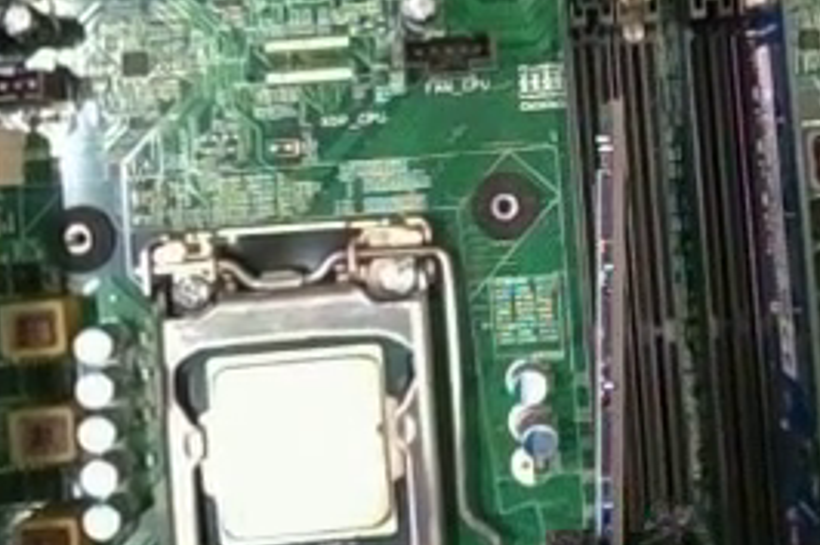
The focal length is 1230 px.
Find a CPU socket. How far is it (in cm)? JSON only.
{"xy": [303, 371], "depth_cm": 20.9}
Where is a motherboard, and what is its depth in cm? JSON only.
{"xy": [90, 349], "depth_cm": 20.7}
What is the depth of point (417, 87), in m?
0.219
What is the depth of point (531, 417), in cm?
21.4
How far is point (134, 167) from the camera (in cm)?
21.6
